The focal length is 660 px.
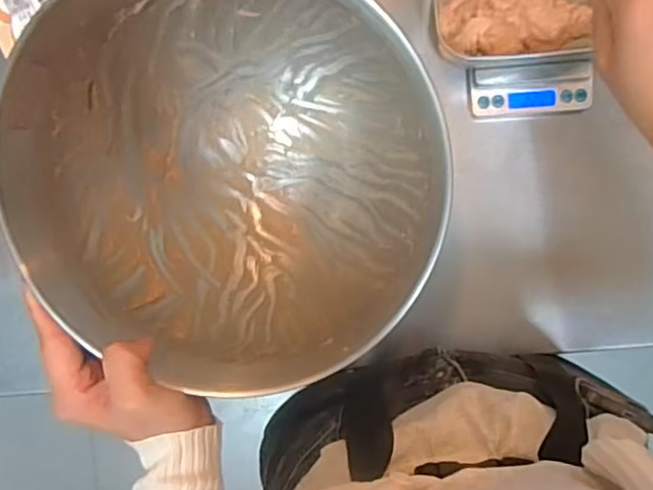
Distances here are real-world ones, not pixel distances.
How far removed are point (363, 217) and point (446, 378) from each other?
0.158m

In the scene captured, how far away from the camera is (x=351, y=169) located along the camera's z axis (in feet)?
1.871

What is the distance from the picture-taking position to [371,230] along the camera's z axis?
54.8cm

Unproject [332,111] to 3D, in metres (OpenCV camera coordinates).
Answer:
(0.007, -0.108, 0.561)

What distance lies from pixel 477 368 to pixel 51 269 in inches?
12.20

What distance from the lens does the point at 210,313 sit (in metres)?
0.537

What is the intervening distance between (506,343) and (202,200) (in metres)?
0.321

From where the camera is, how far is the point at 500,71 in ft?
1.899

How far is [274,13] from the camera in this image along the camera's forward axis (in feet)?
1.678

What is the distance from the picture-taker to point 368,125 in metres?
0.544

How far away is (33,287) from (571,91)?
0.457 m

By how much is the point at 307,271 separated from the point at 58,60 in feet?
0.820

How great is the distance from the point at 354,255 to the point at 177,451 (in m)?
0.230

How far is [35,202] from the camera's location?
0.428 m

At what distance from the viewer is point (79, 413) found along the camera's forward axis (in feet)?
1.234

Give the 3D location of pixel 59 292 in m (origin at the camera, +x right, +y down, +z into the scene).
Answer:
(-0.157, 0.030, 0.397)

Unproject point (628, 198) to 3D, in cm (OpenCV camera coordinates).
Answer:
(29.4, -4.3, 62.9)

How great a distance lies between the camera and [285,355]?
46.9 cm
